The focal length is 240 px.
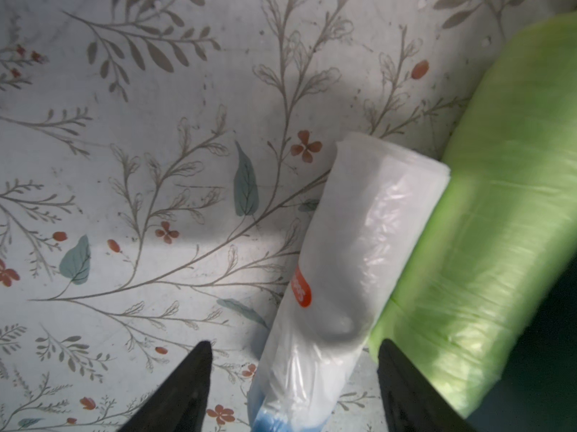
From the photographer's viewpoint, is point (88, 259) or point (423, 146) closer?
point (423, 146)

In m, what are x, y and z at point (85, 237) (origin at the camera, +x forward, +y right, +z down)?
(0.138, -0.113, 0.011)

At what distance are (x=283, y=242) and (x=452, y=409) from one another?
0.292 ft

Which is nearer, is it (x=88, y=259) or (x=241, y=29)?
(x=241, y=29)

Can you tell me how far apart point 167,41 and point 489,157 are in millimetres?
132

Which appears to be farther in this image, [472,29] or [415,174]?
[472,29]

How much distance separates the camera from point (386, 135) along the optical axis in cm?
11.2

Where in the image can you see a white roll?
(344,243)

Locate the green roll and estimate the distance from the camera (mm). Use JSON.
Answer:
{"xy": [509, 224], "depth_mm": 74}

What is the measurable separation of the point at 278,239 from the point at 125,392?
0.158 metres

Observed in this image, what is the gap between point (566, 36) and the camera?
0.063 m

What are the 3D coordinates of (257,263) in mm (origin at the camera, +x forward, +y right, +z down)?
(136, -17, 25)

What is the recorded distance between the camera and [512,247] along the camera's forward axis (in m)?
0.074

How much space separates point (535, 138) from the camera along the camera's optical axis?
68 mm

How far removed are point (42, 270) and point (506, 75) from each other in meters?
0.237

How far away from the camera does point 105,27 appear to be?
106mm

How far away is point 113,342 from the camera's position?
0.160 metres

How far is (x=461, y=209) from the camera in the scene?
82 millimetres

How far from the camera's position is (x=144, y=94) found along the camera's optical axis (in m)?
0.113
